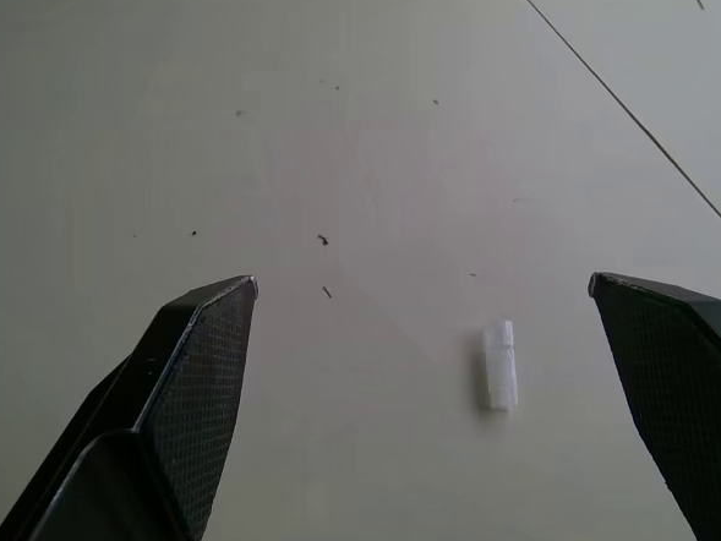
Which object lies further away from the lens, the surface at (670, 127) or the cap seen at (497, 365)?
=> surface at (670, 127)
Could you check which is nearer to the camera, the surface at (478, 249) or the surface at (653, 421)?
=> surface at (653, 421)
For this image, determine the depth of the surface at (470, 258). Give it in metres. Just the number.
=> 0.197
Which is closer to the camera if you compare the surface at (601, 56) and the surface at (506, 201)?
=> surface at (506, 201)
